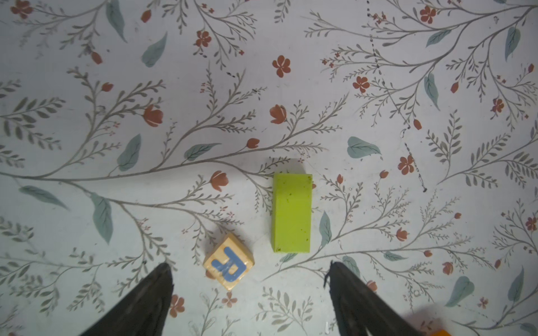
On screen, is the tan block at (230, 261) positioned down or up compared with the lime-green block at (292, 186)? down
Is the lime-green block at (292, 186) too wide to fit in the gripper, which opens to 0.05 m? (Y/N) N.
